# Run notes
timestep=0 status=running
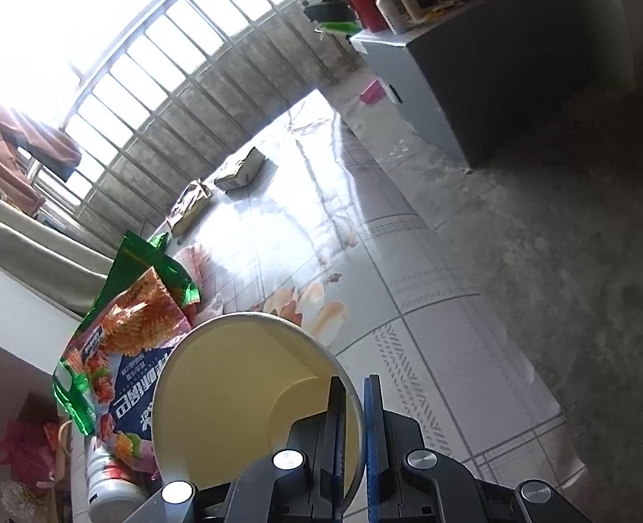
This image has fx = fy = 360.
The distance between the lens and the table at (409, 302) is twenty-two centimetres.
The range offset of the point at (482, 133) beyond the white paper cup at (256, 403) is seventy-one centimetres.
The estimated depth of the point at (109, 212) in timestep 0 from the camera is two hundred twelve centimetres.
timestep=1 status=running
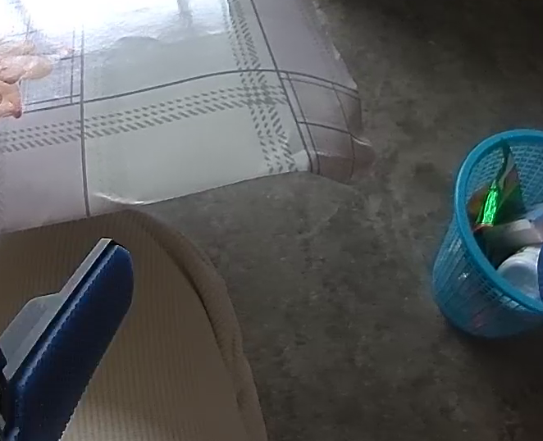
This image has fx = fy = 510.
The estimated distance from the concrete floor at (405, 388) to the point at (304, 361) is fourteen centimetres.
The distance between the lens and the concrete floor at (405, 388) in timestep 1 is sixty-three centimetres.
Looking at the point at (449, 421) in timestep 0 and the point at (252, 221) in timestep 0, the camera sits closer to the point at (449, 421) in timestep 0.
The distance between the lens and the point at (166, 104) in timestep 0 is one hundred eighty-three centimetres.
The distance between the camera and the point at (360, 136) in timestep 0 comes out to one hundred thirty-six centimetres.
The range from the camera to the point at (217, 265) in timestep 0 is forty-one centimetres.
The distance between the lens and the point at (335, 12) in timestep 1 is ninety-eight centimetres.
